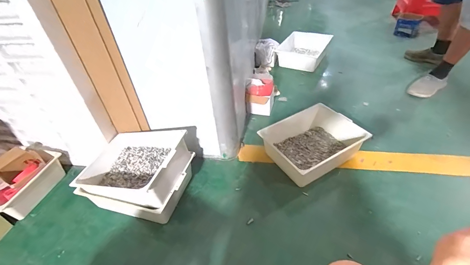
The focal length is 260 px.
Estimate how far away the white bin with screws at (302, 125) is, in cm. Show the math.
Endpoints: (276, 164), (352, 120)
Physical size ≈ 36.9 cm
Size in pixels = √((352 − 276)² + (164 − 120)²) = 88 px
Distance from the camera = focal length × physical size ÷ size in pixels = 260 × 36.9 ÷ 88 = 109.0 cm
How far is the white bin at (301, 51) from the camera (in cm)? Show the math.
Endpoints: (275, 51), (325, 51)
Physical size ≈ 33.6 cm
Size in pixels = 325 − 275 = 50 px
Distance from the camera = focal length × physical size ÷ size in pixels = 260 × 33.6 ÷ 50 = 174.7 cm
